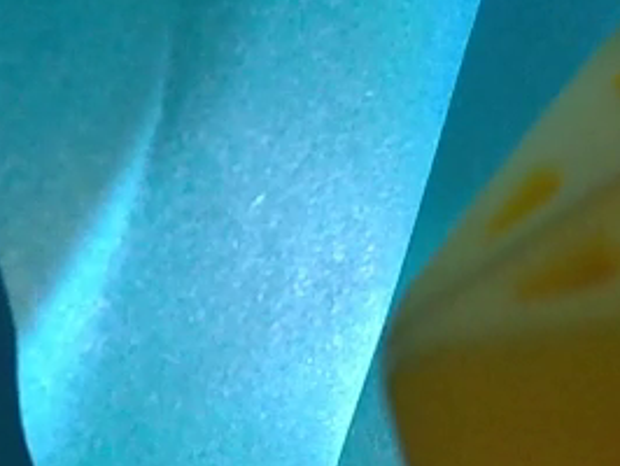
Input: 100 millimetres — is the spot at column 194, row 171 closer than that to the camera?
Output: yep
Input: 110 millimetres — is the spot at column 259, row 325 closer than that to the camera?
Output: yep
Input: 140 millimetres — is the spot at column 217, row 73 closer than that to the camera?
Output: yep
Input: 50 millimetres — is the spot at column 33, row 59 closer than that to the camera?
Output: nope
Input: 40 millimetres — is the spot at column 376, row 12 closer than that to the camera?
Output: nope
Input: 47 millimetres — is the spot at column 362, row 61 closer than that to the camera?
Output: nope
